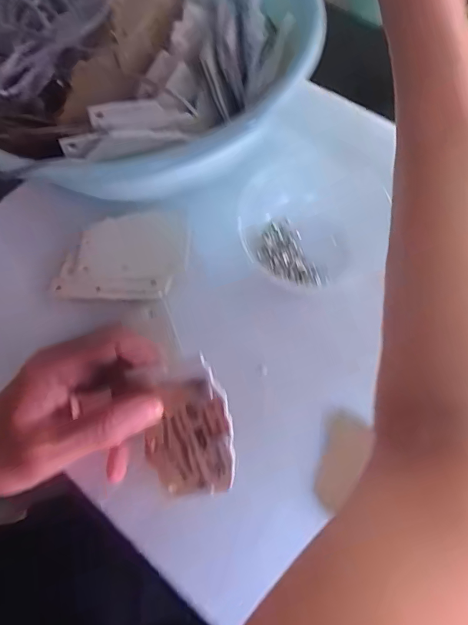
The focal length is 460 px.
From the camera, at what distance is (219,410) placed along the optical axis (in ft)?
0.90

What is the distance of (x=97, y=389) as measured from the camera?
0.29 meters

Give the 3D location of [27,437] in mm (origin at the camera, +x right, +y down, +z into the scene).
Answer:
(-107, 62, 268)

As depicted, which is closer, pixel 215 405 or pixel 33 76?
pixel 215 405

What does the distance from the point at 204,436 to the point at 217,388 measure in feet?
0.10

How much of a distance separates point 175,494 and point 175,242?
0.17 meters

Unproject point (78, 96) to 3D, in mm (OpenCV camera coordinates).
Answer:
(-103, -145, 299)

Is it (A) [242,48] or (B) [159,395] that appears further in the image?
(A) [242,48]

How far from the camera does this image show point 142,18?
327mm

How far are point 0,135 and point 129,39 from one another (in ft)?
0.38

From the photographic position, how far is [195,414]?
279 millimetres

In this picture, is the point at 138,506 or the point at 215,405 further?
the point at 138,506

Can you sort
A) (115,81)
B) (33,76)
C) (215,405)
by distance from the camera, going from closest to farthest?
1. (215,405)
2. (115,81)
3. (33,76)

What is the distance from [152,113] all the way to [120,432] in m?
0.20

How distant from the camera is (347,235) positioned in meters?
0.35

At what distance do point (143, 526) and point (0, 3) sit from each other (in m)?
0.42

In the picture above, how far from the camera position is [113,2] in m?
0.32

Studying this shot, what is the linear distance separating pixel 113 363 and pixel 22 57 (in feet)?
0.78

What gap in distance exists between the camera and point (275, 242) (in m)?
0.36

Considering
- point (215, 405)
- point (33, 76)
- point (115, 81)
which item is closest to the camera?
point (215, 405)

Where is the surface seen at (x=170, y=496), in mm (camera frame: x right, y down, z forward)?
(-37, 109, 307)

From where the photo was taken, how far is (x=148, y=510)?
30.7 centimetres

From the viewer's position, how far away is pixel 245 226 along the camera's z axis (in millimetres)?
354
